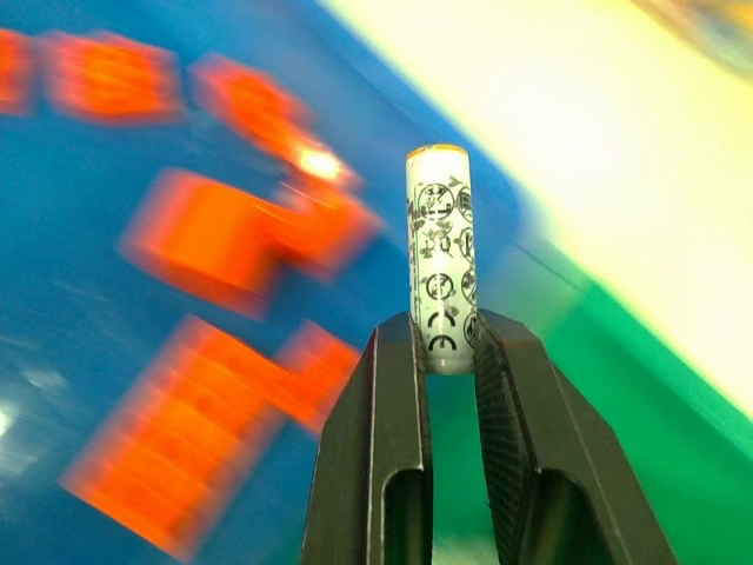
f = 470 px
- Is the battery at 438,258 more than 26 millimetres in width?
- No.
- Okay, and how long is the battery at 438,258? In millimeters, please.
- Roughly 49 millimetres.
